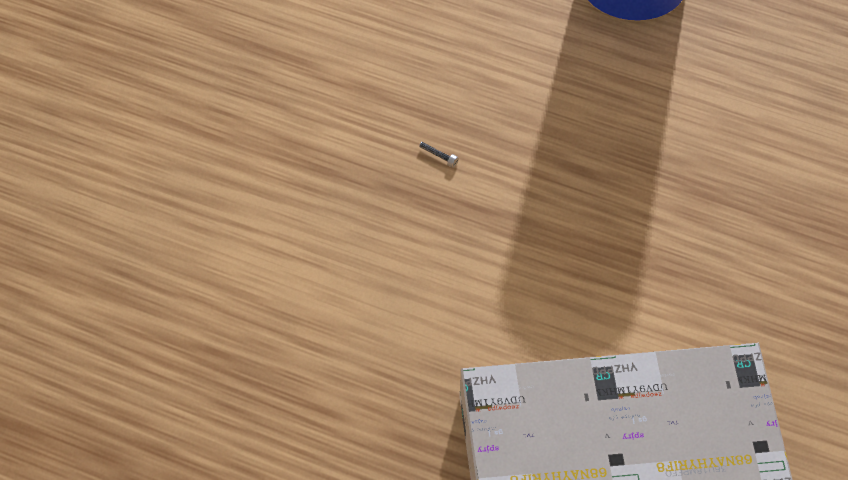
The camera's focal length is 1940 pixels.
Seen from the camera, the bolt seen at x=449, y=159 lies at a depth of 87.8 cm.
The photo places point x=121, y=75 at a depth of 91.2 cm.
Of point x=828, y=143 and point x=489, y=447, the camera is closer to point x=489, y=447.
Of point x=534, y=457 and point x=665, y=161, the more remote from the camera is point x=665, y=161.
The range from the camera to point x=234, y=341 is 82.6 cm.
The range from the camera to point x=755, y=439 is 77.3 cm.
